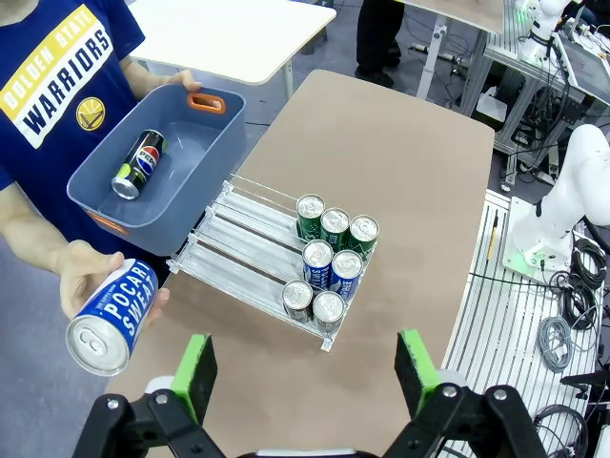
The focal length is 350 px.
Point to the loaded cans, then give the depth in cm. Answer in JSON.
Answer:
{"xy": [316, 260], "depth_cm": 56.5}

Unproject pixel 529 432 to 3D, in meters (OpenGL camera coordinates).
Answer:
(0.064, -0.058, -0.071)

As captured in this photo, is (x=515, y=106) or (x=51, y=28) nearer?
(x=51, y=28)

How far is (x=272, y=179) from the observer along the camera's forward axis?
81.7 centimetres

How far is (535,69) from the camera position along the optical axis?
130.4cm

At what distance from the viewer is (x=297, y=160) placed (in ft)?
2.760

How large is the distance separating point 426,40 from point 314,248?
2866 millimetres

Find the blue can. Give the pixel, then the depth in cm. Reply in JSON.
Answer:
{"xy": [108, 320], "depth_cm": 20.9}

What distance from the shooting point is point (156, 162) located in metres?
0.535

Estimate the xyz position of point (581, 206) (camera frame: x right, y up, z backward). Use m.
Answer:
(0.629, 0.056, -0.603)

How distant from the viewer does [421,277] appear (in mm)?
696

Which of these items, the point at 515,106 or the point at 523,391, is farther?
the point at 515,106

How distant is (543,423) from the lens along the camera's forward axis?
62.5 centimetres

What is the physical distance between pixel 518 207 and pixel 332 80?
0.695 meters

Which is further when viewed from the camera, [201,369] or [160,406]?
[201,369]

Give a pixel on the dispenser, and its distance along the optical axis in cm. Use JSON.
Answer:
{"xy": [239, 243], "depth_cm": 73.4}

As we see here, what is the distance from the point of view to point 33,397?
1.297 meters

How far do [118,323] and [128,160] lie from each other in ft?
1.181

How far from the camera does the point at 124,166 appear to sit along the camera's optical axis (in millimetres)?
486

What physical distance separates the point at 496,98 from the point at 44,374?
10.426 feet
